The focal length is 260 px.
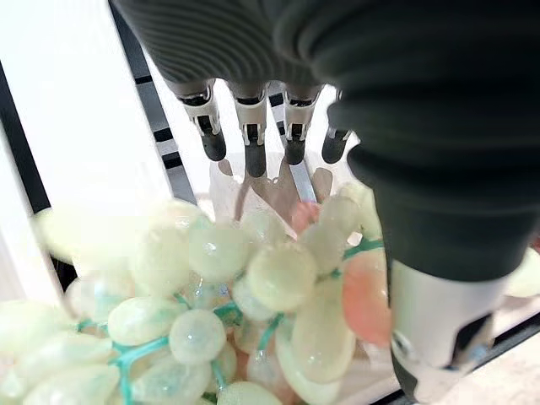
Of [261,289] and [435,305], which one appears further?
[261,289]

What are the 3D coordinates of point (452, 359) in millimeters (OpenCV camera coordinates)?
(41, 33, 62)

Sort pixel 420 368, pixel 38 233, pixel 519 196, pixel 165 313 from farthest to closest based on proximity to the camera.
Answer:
pixel 38 233 > pixel 165 313 > pixel 420 368 > pixel 519 196

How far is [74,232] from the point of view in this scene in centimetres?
14.5

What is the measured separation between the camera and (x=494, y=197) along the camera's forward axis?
0.138 feet

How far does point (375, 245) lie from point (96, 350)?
4.11 inches

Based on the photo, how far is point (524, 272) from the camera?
0.12m

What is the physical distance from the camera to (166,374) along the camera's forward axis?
8.0 centimetres

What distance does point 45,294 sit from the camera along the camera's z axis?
0.14 m

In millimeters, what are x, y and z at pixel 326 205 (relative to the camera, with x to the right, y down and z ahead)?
(20, -5, 107)

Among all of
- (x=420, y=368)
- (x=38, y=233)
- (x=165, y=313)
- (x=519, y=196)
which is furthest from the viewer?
(x=38, y=233)

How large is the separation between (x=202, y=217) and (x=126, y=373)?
0.06 meters

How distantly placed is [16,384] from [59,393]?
17 mm

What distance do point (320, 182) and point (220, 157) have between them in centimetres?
7.3

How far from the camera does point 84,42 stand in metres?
0.15

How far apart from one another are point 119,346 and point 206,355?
1.19 inches

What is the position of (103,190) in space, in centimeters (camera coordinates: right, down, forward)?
(-10.3, -1.7, 15.6)

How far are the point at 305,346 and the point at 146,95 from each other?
0.16 m

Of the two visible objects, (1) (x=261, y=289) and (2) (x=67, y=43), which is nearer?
(1) (x=261, y=289)

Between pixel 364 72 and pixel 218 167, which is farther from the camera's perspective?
pixel 218 167

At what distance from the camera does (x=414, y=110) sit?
42 mm

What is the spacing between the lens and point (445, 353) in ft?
0.20

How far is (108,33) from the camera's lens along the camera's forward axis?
0.509 ft
